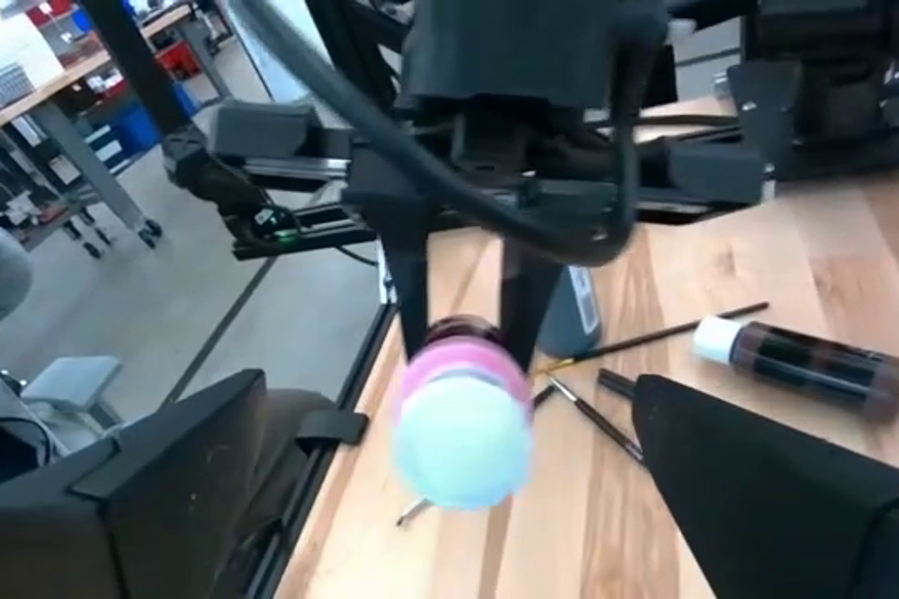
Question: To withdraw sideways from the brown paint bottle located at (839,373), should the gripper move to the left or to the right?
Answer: Left.

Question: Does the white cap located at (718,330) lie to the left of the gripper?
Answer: Nope.

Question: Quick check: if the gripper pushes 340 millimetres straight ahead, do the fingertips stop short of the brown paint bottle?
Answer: Nope.

